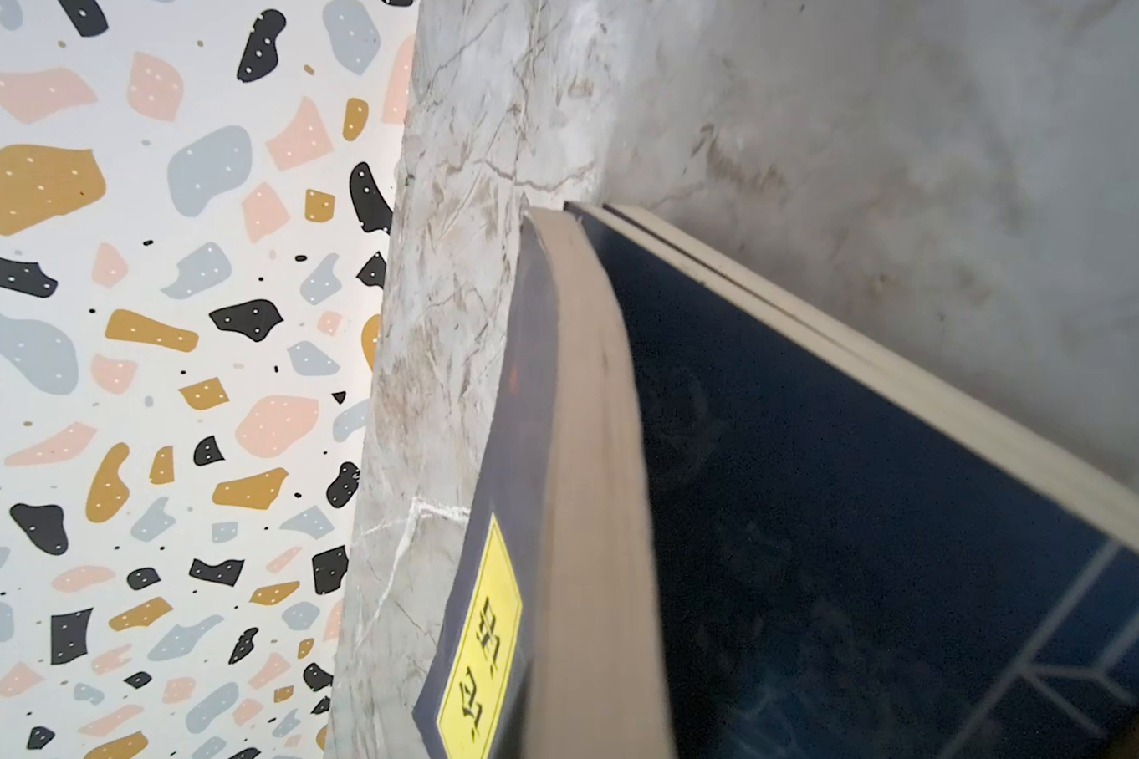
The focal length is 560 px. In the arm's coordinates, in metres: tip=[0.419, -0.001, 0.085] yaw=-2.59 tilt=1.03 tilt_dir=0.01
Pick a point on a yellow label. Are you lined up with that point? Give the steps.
Yellow label: at (480, 673)
Going straight down, the gripper lands at: (703, 633)
Error right in the image ≈ -0.076 m
Error up in the image ≈ -0.037 m
Image right, in the arm's axes = (cos(yaw), sin(yaw)) = (cos(-2.59), sin(-2.59)) = (-0.852, -0.524)
Image up, in the arm's axes = (-sin(yaw), cos(yaw)) = (0.524, -0.852)
Move = error right × image right + error up × image up = -0.076 × (-0.852, -0.524) + (-0.037) × (0.524, -0.852) = (0.045, 0.071) m
Target = tip + move = (0.419, -0.001) + (0.045, 0.071) = (0.464, 0.070) m
Length of the move = √(0.045² + 0.071²) = 0.084 m
Lined up (within 0.02 m)? 0.084 ≥ 0.02, so no
